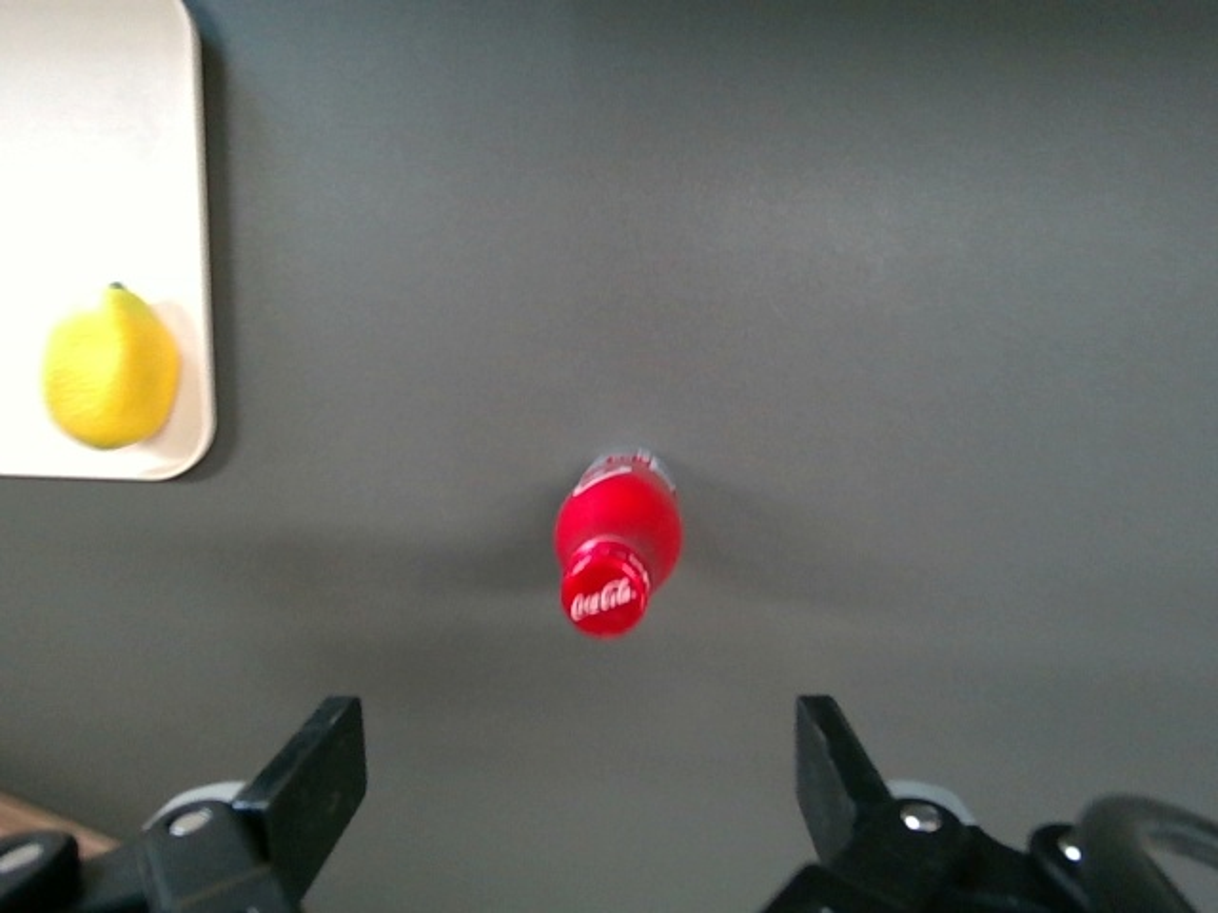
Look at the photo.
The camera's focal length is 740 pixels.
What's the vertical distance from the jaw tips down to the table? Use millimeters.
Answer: Approximately 247mm
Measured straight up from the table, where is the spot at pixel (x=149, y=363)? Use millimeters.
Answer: Approximately 26mm
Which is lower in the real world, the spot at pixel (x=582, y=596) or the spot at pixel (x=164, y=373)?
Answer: The spot at pixel (x=164, y=373)
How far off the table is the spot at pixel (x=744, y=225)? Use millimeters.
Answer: Approximately 0mm
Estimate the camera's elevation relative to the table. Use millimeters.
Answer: Approximately 394mm
